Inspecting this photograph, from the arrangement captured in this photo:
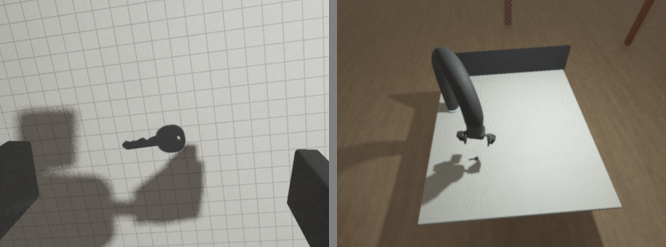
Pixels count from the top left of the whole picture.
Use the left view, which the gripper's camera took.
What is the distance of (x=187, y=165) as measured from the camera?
24.6 cm

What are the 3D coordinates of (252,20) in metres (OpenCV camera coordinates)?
(0.066, -0.078, 0.205)

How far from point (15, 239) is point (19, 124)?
0.12 meters

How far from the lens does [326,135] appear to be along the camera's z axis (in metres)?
0.22

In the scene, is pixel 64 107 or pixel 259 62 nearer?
pixel 259 62

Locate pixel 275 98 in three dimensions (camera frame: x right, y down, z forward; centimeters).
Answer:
(8.8, -2.0, 21.7)

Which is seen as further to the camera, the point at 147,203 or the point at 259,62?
the point at 147,203

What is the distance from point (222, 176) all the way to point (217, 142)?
0.105 feet

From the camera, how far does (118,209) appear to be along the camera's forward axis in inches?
10.65

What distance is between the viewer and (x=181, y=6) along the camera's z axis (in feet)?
0.70

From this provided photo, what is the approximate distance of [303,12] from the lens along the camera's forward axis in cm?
19.7

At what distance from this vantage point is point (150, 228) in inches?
10.62

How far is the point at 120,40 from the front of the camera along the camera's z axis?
22.8 centimetres

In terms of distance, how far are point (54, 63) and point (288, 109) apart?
0.644 ft

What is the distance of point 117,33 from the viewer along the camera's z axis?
22.7 cm

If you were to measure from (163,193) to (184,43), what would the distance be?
0.435ft
